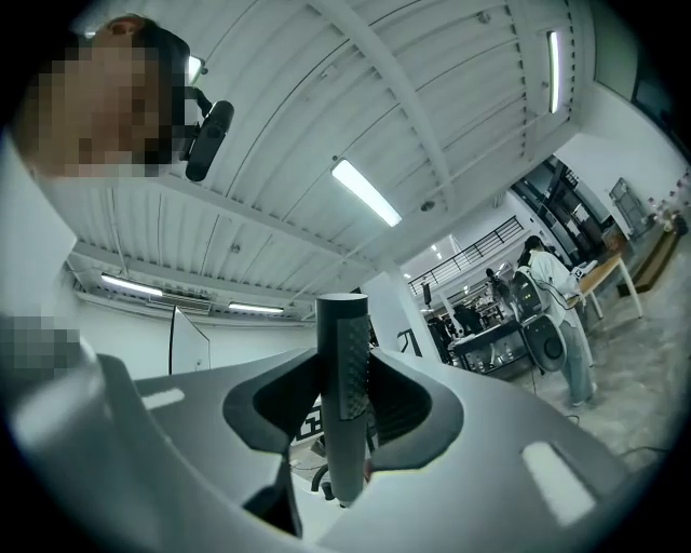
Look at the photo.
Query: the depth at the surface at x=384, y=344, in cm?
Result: 305.7 cm
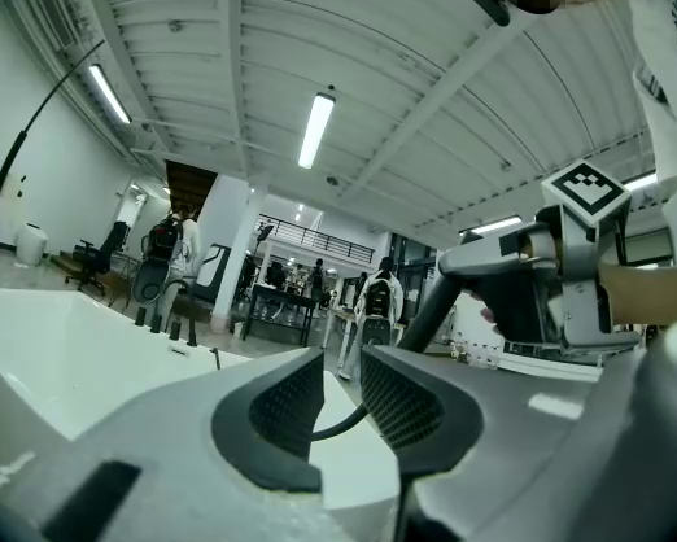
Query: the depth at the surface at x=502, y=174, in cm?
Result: 196.5 cm
